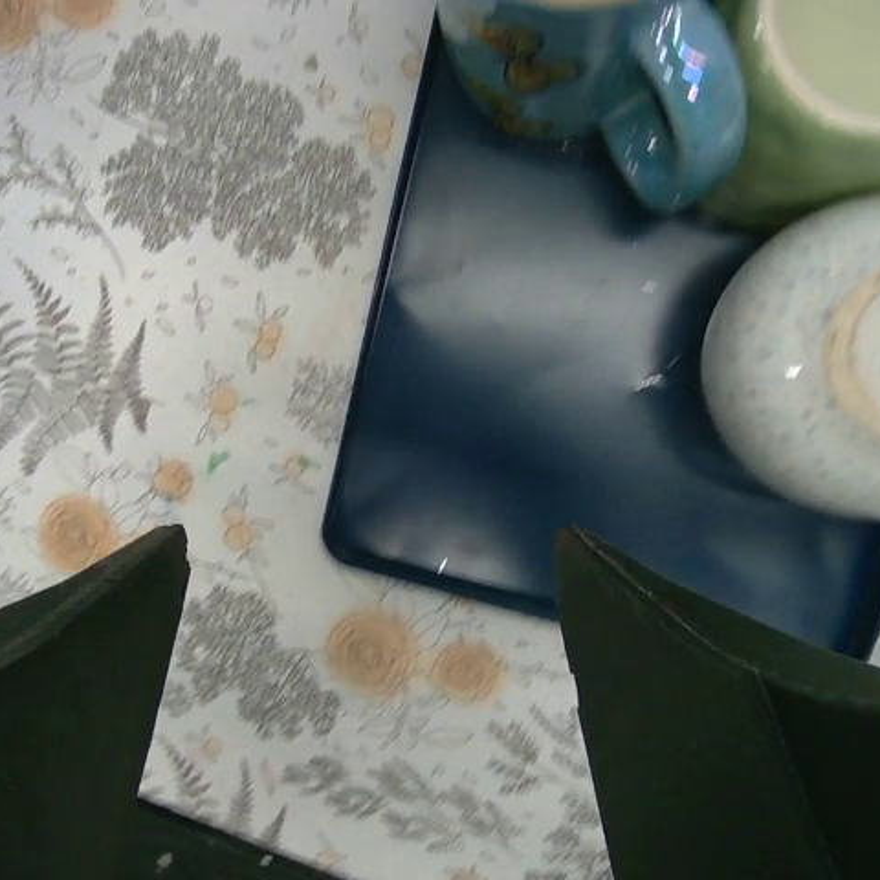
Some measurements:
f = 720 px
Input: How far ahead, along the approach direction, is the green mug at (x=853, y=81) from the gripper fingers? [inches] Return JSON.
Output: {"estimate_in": 4.1}
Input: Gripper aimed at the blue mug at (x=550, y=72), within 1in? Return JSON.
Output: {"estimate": false}
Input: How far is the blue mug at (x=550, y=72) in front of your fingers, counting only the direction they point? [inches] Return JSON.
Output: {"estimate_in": 5.5}
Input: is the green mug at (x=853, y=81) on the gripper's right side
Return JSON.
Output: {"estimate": true}
